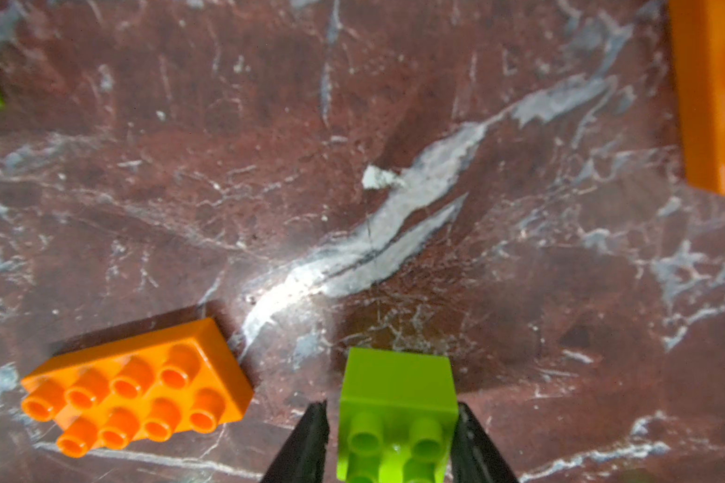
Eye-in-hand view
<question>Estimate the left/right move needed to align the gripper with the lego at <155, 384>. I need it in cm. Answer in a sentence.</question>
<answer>The arm's lateral step to align the jaws with the lego at <155, 384> is 7.1 centimeters left.</answer>
